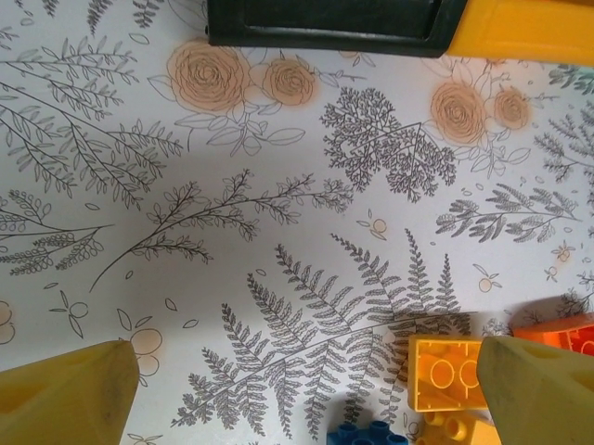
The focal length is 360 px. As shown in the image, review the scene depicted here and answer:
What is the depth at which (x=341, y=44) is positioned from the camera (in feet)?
0.56

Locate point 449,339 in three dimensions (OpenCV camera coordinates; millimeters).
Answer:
(72, 56, 173)

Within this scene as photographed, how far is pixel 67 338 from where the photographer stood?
0.15 metres

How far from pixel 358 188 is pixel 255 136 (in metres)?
0.06

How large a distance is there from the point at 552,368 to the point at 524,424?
0.047ft

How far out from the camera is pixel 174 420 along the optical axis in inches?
6.07

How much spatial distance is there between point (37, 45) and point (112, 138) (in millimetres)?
52

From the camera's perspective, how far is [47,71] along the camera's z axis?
160mm

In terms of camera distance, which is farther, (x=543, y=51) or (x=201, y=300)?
(x=543, y=51)

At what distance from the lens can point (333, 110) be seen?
0.20 meters

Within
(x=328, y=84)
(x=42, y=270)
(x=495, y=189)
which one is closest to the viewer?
(x=42, y=270)

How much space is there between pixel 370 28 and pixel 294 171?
76 mm

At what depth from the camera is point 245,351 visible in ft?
0.55

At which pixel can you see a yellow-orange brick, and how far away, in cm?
(445, 376), 16.9 cm

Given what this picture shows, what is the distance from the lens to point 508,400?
0.08 m

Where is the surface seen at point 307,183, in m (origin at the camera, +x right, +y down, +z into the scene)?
(0.004, -0.021, 0.186)

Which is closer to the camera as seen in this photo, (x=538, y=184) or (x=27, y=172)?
(x=27, y=172)

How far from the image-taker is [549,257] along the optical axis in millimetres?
222
